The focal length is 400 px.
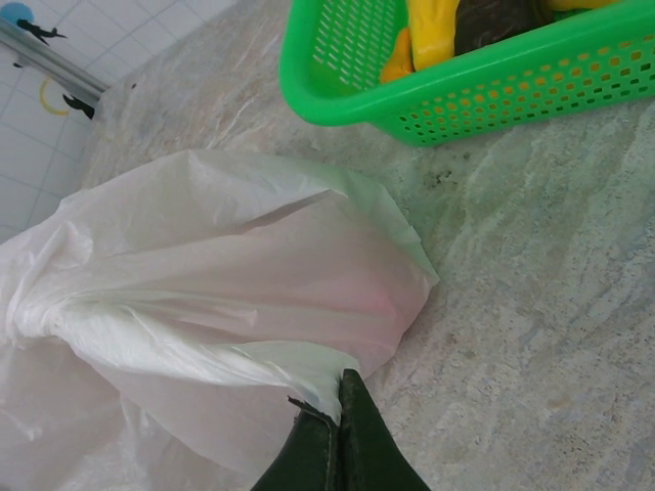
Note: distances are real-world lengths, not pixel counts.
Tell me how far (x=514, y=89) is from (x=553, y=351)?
0.433 feet

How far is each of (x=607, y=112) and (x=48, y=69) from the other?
92.6 centimetres

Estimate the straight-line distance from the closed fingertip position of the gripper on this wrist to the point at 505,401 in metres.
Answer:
0.146

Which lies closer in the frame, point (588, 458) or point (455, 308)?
point (588, 458)

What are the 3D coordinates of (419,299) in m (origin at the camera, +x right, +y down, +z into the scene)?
(0.052, 0.031, 0.237)

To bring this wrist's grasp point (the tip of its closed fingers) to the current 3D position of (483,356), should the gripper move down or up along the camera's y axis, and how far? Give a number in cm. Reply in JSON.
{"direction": "down", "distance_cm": 2.5}

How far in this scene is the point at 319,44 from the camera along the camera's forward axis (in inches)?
10.36

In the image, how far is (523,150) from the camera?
9.55 inches

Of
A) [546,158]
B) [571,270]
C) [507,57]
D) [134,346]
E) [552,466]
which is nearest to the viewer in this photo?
[134,346]

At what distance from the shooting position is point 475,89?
197mm

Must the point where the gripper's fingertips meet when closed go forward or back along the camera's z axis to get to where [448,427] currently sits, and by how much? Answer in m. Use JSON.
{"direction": "forward", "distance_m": 0.120}

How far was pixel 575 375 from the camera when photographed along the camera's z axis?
190 millimetres

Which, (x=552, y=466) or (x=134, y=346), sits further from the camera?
(x=552, y=466)

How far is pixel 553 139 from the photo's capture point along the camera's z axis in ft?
0.767

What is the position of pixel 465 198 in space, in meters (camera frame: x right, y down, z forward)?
(0.085, -0.030, 0.255)

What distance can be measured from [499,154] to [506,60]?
0.331 feet

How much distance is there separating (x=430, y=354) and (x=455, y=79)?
0.150 m

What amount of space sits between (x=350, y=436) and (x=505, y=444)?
17.2 centimetres

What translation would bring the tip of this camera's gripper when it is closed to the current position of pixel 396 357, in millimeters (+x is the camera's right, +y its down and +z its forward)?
(38, 34, 151)

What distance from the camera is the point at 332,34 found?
0.895 ft

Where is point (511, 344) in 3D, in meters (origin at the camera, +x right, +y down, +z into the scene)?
(0.095, 0.052, 0.211)

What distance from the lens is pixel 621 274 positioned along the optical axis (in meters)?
0.192

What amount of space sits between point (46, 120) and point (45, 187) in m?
0.134

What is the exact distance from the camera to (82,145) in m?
0.818

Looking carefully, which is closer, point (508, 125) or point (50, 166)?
point (508, 125)

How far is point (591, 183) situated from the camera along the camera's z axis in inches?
8.42

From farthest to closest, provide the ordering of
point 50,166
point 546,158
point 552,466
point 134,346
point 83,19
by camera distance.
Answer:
point 50,166 > point 83,19 > point 546,158 > point 552,466 > point 134,346
